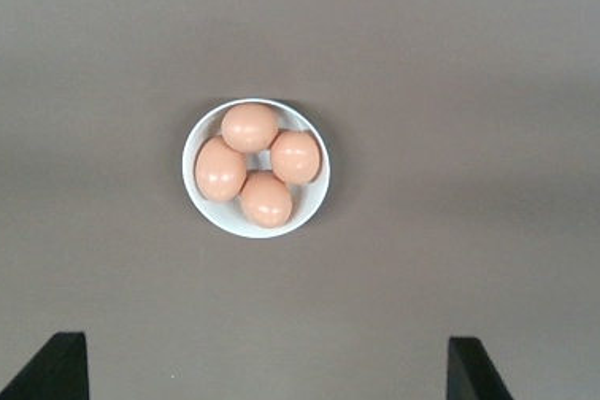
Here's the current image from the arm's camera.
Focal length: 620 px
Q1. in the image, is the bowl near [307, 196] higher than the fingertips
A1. Yes.

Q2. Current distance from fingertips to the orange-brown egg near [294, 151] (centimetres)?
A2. 32.8 centimetres.

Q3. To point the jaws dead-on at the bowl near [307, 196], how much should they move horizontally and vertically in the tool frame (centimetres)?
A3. Right: 0.9 centimetres; down: 3.9 centimetres.

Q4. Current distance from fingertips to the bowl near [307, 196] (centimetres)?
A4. 35.0 centimetres.

